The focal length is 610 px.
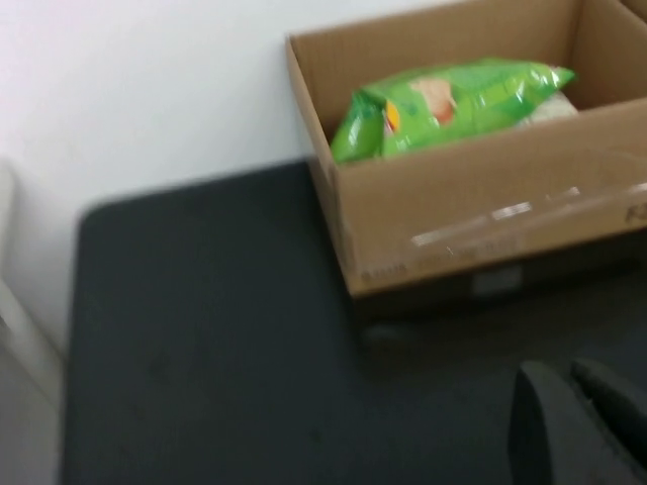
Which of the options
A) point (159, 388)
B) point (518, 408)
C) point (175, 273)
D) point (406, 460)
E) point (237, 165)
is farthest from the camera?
point (237, 165)

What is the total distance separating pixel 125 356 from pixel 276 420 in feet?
0.521

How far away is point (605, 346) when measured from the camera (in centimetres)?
50.0

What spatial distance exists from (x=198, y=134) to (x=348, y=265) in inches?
9.85

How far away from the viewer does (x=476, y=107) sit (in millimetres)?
499

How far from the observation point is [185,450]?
0.479 meters

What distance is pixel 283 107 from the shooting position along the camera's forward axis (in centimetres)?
66.3

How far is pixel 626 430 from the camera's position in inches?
3.47

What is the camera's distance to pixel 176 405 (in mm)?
508

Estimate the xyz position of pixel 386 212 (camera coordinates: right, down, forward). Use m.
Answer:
(0.053, -0.031, 0.487)

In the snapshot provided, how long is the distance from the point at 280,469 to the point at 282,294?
6.73 inches

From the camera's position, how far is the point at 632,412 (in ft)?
0.296

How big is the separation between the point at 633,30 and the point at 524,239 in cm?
22.2

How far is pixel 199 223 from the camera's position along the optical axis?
661mm

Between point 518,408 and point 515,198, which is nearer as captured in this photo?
point 518,408

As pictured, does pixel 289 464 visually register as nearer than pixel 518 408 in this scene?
No

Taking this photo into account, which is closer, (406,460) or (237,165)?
(406,460)

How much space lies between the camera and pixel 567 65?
2.212ft

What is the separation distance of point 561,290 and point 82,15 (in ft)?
1.603

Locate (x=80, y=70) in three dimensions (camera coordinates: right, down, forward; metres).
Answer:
(-0.227, -0.172, 0.583)

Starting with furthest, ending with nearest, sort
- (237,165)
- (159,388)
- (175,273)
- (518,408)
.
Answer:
(237,165) > (175,273) > (159,388) > (518,408)

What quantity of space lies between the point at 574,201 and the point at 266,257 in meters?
0.290

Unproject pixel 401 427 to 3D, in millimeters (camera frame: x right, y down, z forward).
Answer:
(63, 136, 469)
